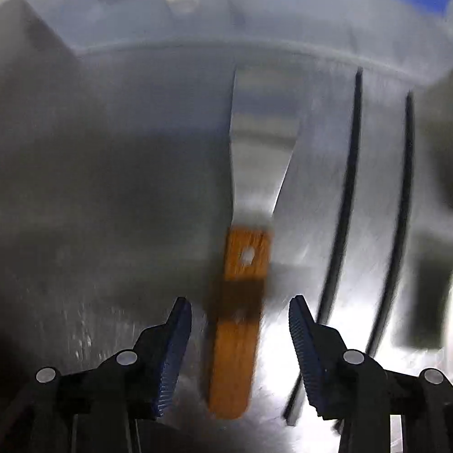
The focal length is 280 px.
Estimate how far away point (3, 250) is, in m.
0.166
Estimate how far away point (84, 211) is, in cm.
16.7
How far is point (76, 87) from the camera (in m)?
0.179
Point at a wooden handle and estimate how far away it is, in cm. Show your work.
Position in the image: (249, 246)
Endpoints: (217, 321), (259, 326)
Size in pixels = sqrt((259 - 217)^2 + (326 - 321)^2) = 42 px
Physical size ≈ 2.3 cm
Distance = focal length * physical size / size in pixels = 280 * 2.3 / 42 = 15.3 cm
